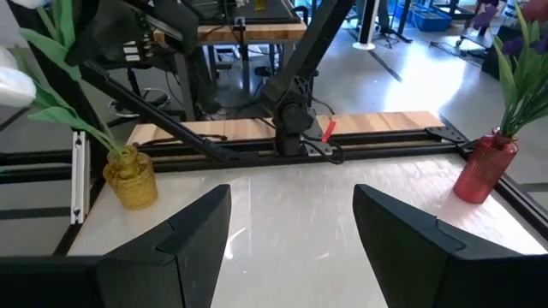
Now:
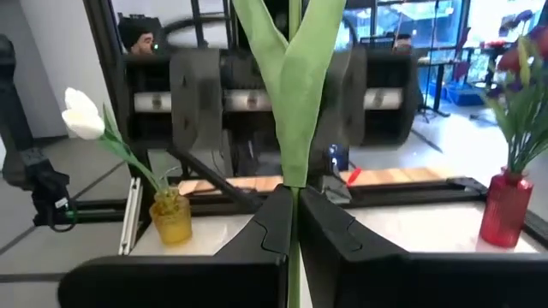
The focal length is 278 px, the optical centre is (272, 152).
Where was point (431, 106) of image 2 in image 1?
[395, 30]
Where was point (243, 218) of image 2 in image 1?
[217, 173]
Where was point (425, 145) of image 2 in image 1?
[385, 72]
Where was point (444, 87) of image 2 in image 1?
[411, 9]
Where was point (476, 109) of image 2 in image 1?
[436, 35]
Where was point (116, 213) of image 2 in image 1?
[59, 169]
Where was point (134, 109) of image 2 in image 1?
moved
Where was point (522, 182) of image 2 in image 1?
[509, 146]
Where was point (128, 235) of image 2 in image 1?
[80, 201]
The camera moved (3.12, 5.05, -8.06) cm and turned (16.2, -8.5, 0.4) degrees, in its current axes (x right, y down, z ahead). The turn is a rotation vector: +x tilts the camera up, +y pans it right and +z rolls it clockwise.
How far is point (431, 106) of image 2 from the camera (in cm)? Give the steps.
Same point in image 1: (395, 30)
Lens distortion: small
With the camera's turn undone = (395, 30) rotated by (-16.2, 8.5, -0.4) degrees = (435, 109)
Parallax in x = 435 − 431 = 4 px, too small to triangulate
Depth ≈ 429.8 cm
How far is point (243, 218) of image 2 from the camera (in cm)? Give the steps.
Same point in image 1: (217, 173)
Lens distortion: small
With the camera's turn undone = (217, 173) rotated by (-16.2, 8.5, -0.4) degrees = (258, 255)
Parallax in y = 255 − 218 = 37 px
Pixels from centre = 255 − 152 = 103 px
Depth = (focal length × move down − pixels from centre × move ahead) ÷ parallax = (278 × 5.05 − 103 × (-8.06)) ÷ 37 = (1403.9 − (-830.18)) ÷ 37 = 2234.08 ÷ 37 = 60.4 cm
